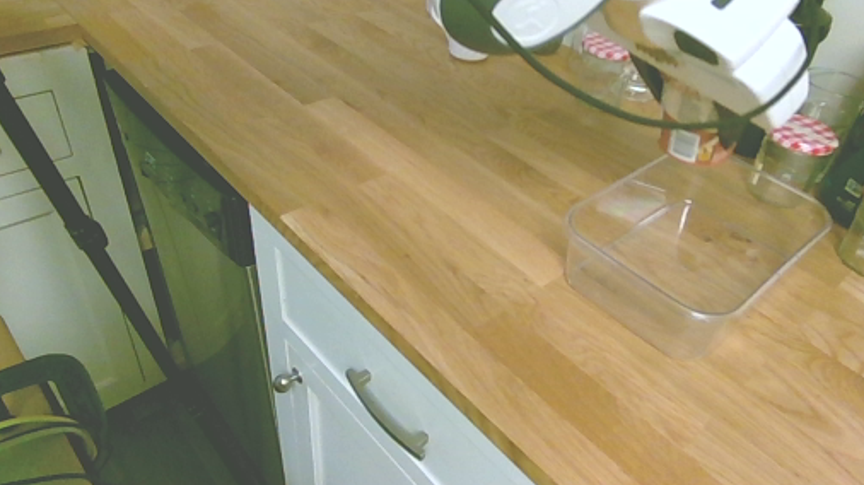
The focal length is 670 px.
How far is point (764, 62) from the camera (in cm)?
42.0
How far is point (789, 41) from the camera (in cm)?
42.1
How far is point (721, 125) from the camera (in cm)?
54.7
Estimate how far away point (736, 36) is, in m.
0.40
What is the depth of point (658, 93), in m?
0.60
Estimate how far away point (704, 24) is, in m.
0.41
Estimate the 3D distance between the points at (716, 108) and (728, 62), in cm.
12.5
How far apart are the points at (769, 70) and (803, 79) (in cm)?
4.0
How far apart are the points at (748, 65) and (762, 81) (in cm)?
1.4
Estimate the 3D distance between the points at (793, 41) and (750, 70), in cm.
3.4
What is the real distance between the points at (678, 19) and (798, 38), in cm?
7.8
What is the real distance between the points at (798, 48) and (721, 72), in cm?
5.1
